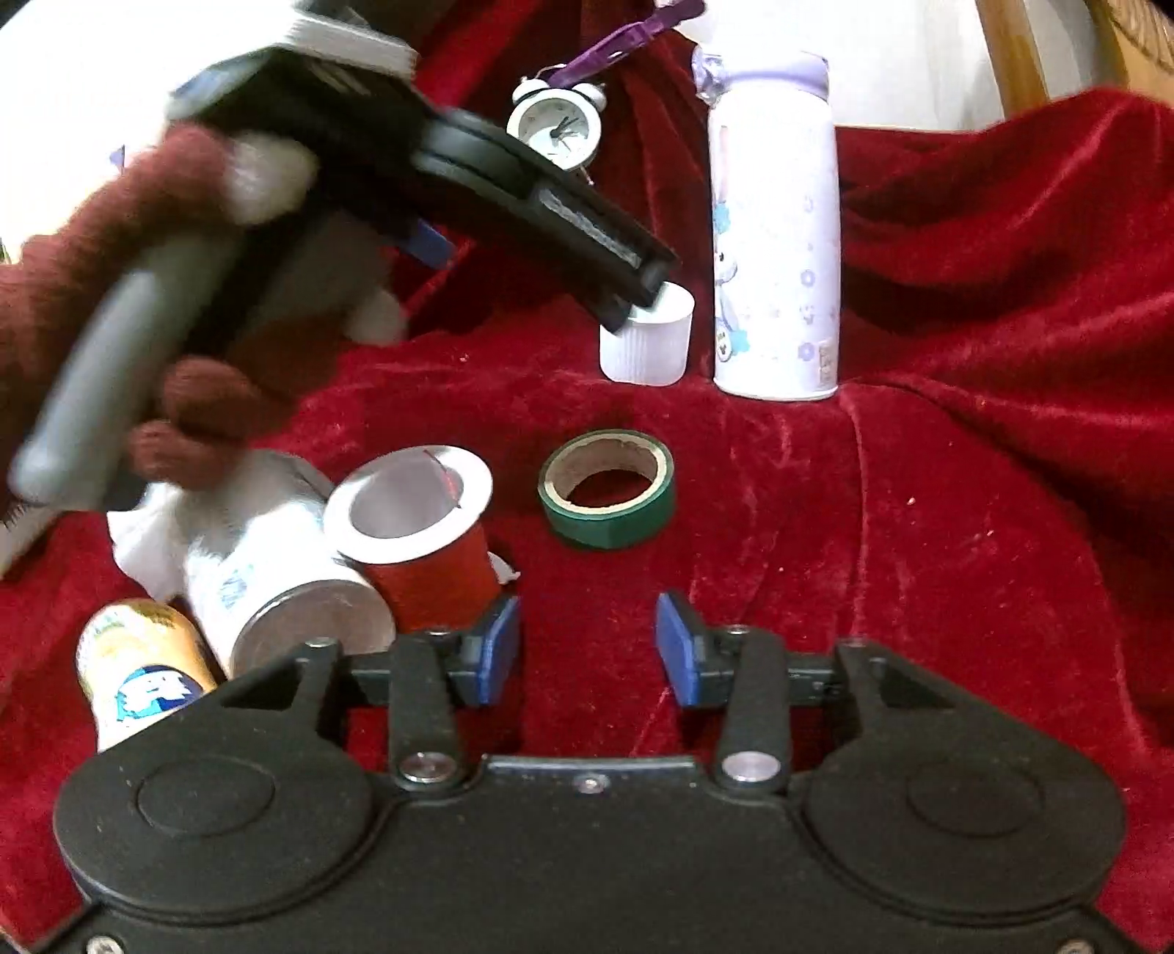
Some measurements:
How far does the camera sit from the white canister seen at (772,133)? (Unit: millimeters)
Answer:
I'd estimate 197 mm.
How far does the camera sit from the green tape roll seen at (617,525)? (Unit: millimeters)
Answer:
I'd estimate 181 mm.
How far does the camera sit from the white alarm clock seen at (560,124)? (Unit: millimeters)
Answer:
I'd estimate 255 mm.
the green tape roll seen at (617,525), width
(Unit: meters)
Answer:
About 0.048 m across.
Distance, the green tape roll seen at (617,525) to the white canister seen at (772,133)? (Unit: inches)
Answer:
Best guess: 7.3 in.
